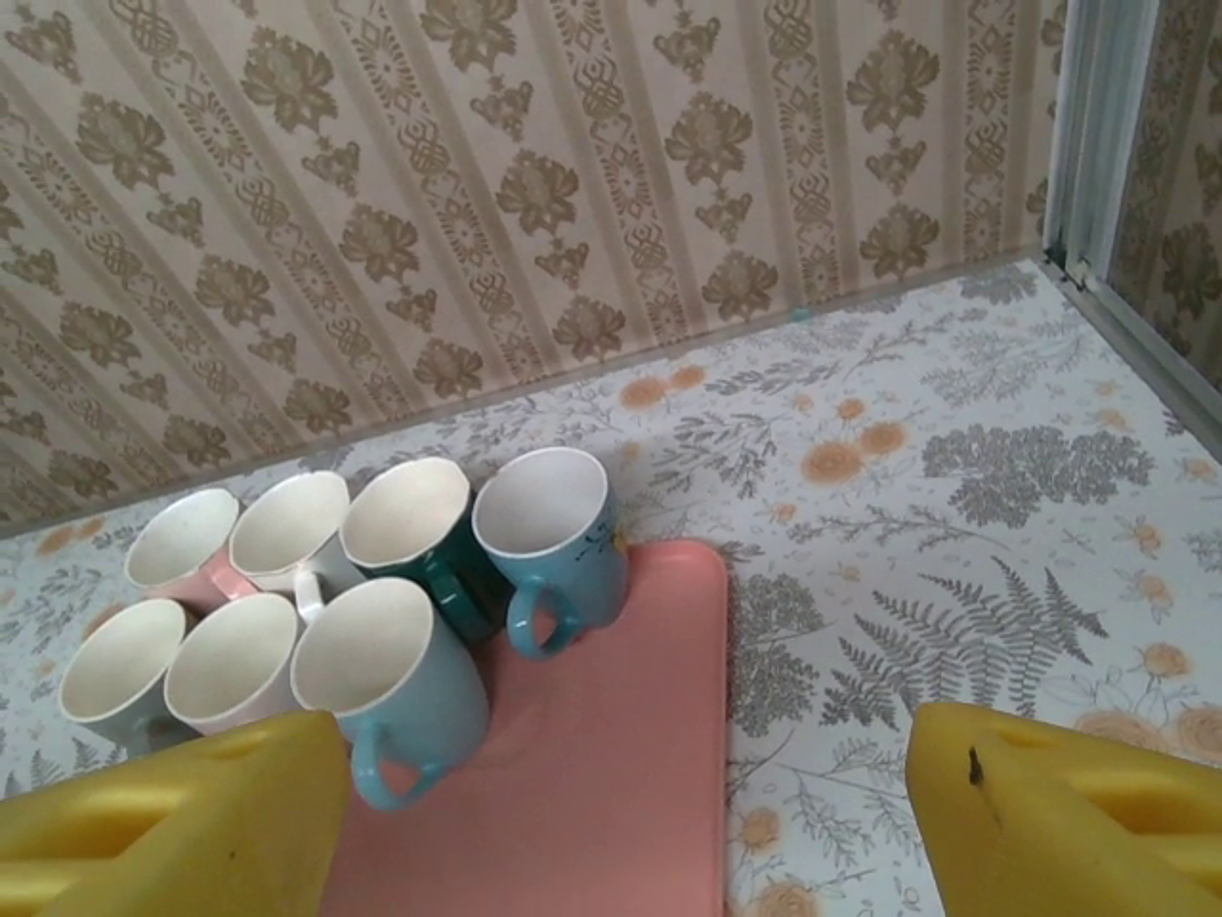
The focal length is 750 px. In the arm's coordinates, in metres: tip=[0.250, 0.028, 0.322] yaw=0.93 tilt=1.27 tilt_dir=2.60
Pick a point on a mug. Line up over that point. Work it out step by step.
Mug: pixel (379, 663)
Spot straight below the gripper: below the picture
Offset right in the picture ≈ -0.207 m
Offset up in the picture ≈ 0.180 m
Picture right, in the arm's axes = (cos(yaw), sin(yaw)) = (cos(0.93), sin(0.93)) = (0.598, 0.802)
Picture up, in the arm's axes = (-sin(yaw), cos(yaw)) = (-0.802, 0.598)
Move = offset right × picture right + offset up × picture up = -0.207 × (0.598, 0.802) + 0.180 × (-0.802, 0.598) = (-0.268, -0.058) m
Target = tip + move = (0.250, 0.028) + (-0.268, -0.058) = (-0.018, -0.030) m
Length of the move = √((-0.268)² + (-0.058)²) = 0.274 m
Lined up already (within 0.02 m)? 0.274 ≥ 0.02, so no
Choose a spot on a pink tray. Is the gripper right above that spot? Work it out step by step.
Pink tray: pixel (587, 807)
Spot straight below the gripper: below the picture
Offset right in the picture ≈ -0.112 m
Offset up in the picture ≈ 0.121 m
Picture right, in the arm's axes = (cos(yaw), sin(yaw)) = (cos(0.93), sin(0.93)) = (0.598, 0.802)
Picture up, in the arm's axes = (-sin(yaw), cos(yaw)) = (-0.802, 0.598)
Move = offset right × picture right + offset up × picture up = -0.112 × (0.598, 0.802) + 0.121 × (-0.802, 0.598) = (-0.164, -0.017) m
Target = tip + move = (0.250, 0.028) + (-0.164, -0.017) = (0.086, 0.011) m
Length of the move = √((-0.164)² + (-0.017)²) = 0.165 m
Lined up (within 0.02 m)? 0.165 ≥ 0.02, so no
